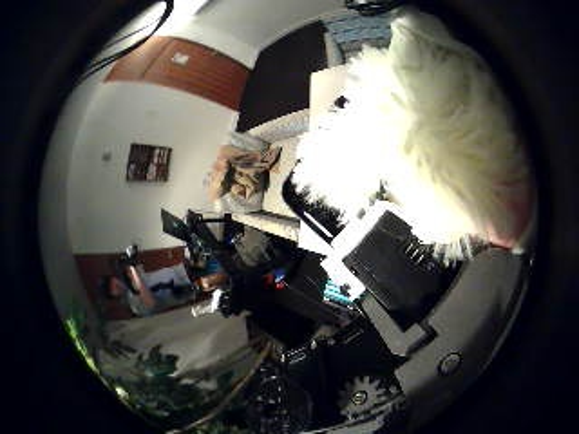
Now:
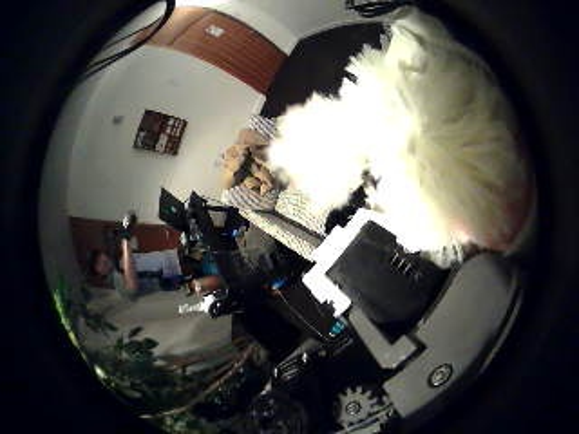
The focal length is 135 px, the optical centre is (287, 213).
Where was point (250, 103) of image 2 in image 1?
[225, 122]
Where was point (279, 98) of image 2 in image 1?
[250, 113]
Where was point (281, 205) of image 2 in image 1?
[267, 203]
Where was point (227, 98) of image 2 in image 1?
[203, 120]
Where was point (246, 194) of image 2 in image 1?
[235, 200]
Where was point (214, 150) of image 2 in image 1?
[200, 170]
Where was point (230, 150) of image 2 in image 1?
[214, 166]
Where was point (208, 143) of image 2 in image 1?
[194, 165]
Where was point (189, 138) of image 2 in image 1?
[175, 163]
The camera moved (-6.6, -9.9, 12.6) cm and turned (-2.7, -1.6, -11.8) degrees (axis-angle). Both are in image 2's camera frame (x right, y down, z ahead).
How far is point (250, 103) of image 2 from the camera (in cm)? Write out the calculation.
Same point in image 1: (225, 122)
Lens distortion: too large to triangulate
Estimated depth ≈ 189.4 cm
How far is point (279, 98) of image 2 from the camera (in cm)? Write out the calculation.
Same point in image 1: (250, 113)
Lens distortion: too large to triangulate
Estimated depth ≈ 177.2 cm
